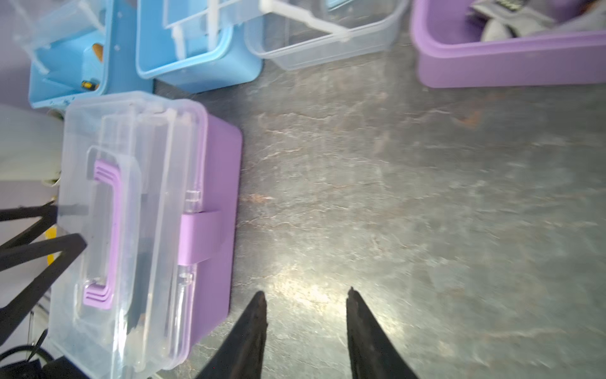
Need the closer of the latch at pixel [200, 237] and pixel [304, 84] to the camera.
the latch at pixel [200, 237]
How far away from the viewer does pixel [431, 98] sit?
20.5 centimeters
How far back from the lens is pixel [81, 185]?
20.9 centimeters
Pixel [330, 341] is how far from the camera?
23.5 centimeters
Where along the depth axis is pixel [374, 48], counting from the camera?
22.2 centimeters
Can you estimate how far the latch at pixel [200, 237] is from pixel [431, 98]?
26.1 centimeters
